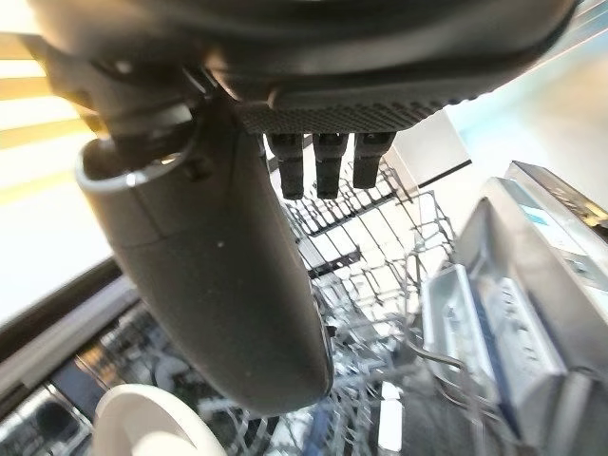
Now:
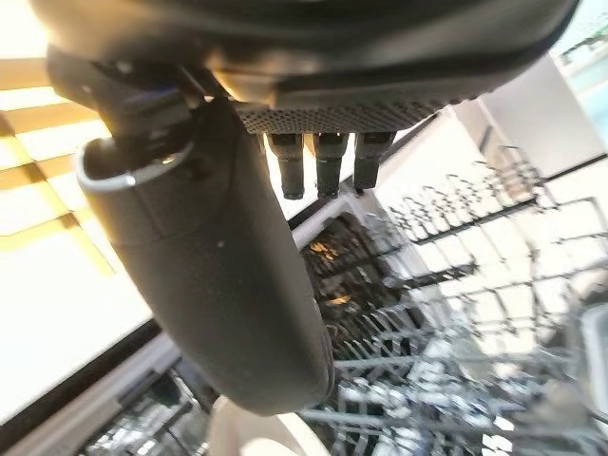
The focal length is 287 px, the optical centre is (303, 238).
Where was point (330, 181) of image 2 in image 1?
on the gripper
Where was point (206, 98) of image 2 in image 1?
on the gripper
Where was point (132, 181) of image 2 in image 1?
on the gripper
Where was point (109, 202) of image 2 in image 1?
on the gripper
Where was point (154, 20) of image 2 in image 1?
on the gripper
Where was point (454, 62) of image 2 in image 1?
on the gripper
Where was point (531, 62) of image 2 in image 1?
on the gripper
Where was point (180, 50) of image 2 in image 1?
on the gripper
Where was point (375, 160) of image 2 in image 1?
on the gripper
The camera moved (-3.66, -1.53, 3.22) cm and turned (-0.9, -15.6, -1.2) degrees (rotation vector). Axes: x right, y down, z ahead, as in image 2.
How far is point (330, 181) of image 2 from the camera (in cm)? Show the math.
Match in image 1: it moves with the camera, so can't triangulate
Depth by eye ≈ 15.8 cm
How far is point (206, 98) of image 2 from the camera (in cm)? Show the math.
Match in image 1: it moves with the camera, so can't triangulate
Depth by eye ≈ 5.1 cm
